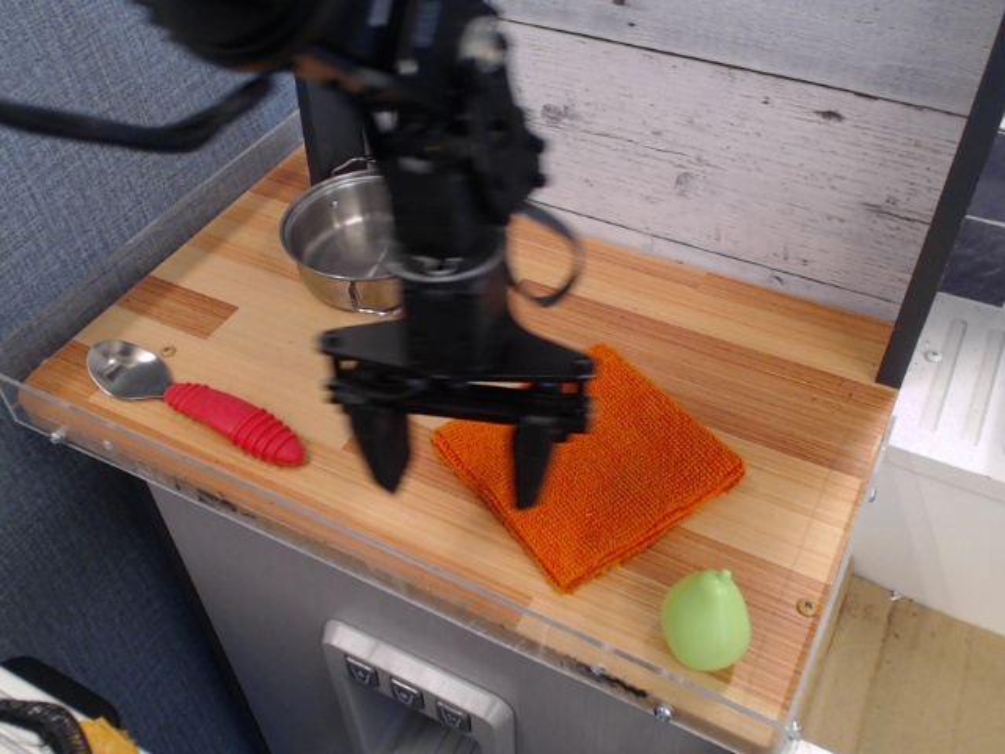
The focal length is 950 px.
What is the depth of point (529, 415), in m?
0.341
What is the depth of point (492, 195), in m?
0.286
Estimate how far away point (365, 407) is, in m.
0.351
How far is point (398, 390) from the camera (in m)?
0.355
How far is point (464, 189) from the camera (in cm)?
28.6
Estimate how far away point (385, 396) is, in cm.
35.6
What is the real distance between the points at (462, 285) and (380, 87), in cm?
8.1
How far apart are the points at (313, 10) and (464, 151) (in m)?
0.110
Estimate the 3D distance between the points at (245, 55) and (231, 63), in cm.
0.4
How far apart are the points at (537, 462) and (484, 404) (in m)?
0.029
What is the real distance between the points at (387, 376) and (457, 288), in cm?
7.2
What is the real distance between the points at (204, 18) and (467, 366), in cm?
16.6
